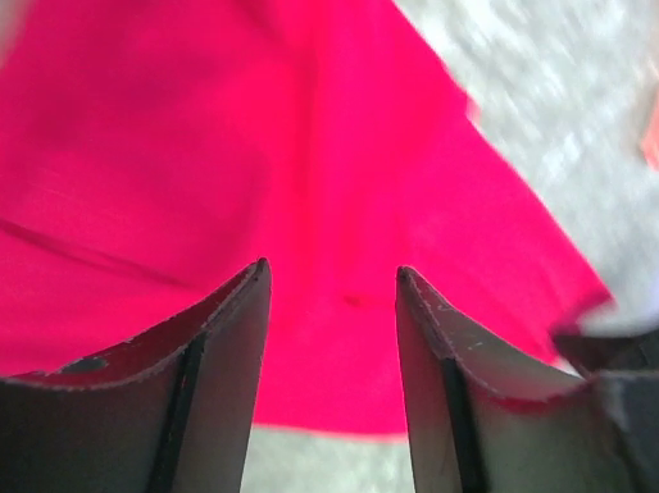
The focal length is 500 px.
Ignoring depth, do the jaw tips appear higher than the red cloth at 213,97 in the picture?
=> no
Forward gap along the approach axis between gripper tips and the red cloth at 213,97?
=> 10.6 centimetres
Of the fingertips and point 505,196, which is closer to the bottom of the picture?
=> the fingertips
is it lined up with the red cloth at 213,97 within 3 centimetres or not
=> no
